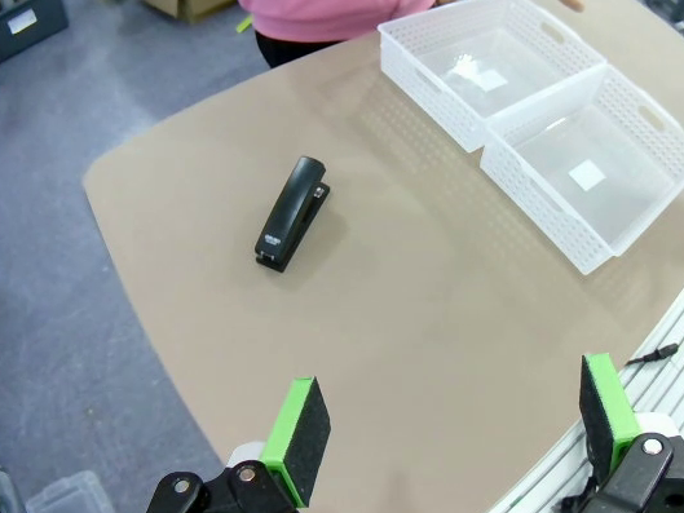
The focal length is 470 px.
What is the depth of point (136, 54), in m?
1.881
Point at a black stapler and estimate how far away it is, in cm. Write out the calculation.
Position in the image: (303, 195)
Edge pixels: (267, 267), (320, 162)
Size in pixels = √((320 − 267)² + (267 − 162)²) = 118 px
Actual size ≈ 12.2 cm
Distance = focal length × actual size ÷ size in pixels = 470 × 12.2 ÷ 118 = 48.6 cm
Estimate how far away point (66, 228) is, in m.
1.407
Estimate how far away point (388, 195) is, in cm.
54.7
